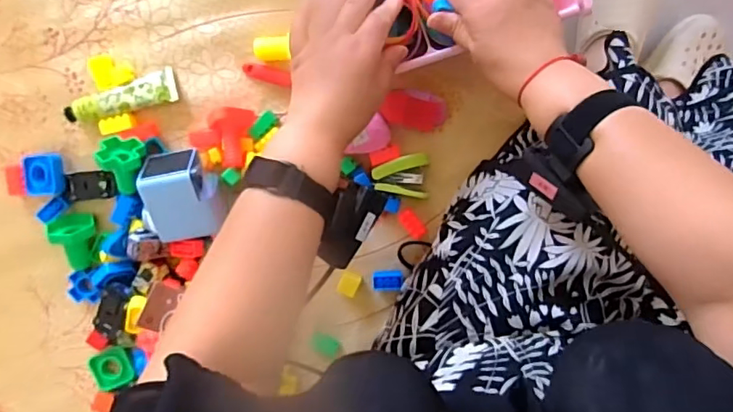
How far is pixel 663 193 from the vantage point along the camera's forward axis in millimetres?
318

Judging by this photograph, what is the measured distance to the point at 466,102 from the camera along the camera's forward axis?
554mm

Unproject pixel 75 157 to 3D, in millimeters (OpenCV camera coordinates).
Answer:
(-310, -54, 596)

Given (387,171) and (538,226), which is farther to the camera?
(387,171)

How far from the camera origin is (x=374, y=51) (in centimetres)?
43.2

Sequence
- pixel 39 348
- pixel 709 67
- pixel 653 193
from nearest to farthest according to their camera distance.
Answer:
pixel 653 193
pixel 709 67
pixel 39 348

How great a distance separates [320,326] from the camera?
60.5 centimetres

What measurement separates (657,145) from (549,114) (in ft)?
0.26

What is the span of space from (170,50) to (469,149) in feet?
1.09

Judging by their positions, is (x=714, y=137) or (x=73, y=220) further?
(x=73, y=220)

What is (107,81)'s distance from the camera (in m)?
0.56

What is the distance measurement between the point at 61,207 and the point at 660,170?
574mm

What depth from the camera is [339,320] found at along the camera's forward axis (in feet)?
1.98

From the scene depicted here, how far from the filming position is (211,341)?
1.115ft

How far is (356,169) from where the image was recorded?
56.4 cm

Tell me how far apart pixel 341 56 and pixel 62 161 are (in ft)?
1.16

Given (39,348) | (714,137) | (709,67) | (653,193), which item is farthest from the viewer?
(39,348)

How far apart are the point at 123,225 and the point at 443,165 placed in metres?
0.34

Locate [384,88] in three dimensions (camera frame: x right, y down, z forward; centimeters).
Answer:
(1.7, -10.2, 45.2)

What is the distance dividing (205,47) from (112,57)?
0.10 meters

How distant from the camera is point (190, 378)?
0.31m

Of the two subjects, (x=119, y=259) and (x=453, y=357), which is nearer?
(x=453, y=357)

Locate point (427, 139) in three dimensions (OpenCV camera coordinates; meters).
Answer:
(0.068, -0.072, 0.567)
